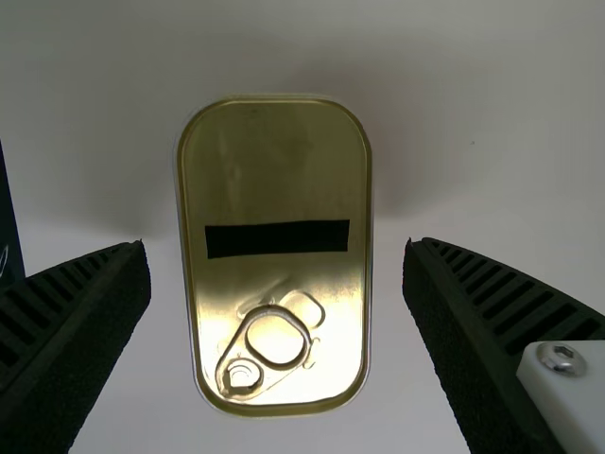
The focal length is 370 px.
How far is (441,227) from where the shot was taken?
165 mm

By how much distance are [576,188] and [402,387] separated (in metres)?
0.12

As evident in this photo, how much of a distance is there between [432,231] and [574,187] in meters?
0.07

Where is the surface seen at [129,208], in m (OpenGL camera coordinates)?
(-0.071, 0.007, -0.151)

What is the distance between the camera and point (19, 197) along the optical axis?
14.6 centimetres

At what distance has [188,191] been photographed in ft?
0.35

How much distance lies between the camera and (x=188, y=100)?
14.4cm

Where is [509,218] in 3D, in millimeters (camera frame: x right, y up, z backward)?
(94, 3, -168)

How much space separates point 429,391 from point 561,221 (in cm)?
10.2

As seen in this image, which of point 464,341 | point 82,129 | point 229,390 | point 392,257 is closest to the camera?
point 464,341

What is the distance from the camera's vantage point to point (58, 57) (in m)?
0.14

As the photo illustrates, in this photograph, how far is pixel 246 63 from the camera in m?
0.14

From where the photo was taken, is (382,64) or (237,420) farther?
(237,420)

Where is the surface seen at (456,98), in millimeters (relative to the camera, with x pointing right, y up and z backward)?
(64, 53, -154)

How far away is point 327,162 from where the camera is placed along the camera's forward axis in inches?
4.26

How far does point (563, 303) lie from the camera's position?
7.7 centimetres

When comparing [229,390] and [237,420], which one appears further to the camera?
[237,420]

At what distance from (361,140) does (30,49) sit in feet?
0.42

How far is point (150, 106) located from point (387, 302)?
0.13 metres

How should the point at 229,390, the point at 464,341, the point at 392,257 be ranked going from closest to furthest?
the point at 464,341 → the point at 229,390 → the point at 392,257

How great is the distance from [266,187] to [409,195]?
77 mm

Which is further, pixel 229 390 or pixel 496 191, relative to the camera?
pixel 496 191

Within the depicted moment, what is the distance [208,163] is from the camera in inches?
4.18
